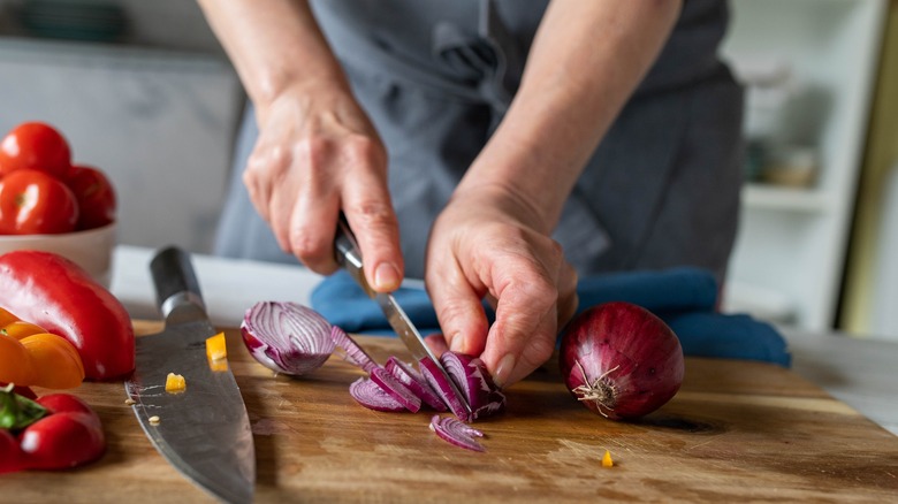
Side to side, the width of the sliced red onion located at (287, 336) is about 5.5 centimetres.
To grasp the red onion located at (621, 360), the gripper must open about 7.2 centimetres.
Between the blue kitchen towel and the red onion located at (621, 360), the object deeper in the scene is the blue kitchen towel.
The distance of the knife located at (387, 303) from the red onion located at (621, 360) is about 17.2 centimetres.
